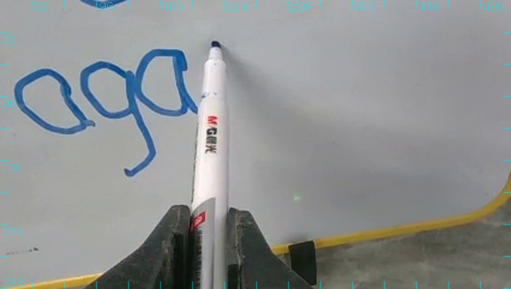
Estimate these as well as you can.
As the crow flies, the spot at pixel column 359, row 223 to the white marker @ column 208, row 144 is 5.4 inches.
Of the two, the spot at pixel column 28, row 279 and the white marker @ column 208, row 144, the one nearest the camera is the white marker @ column 208, row 144.
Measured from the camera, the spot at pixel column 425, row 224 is 10.7 inches away.
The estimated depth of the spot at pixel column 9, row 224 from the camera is 8.9 inches.
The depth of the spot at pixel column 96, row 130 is 8.0 inches.
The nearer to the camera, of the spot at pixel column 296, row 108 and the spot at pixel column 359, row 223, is the spot at pixel column 296, row 108.
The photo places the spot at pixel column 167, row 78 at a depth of 7.7 inches.
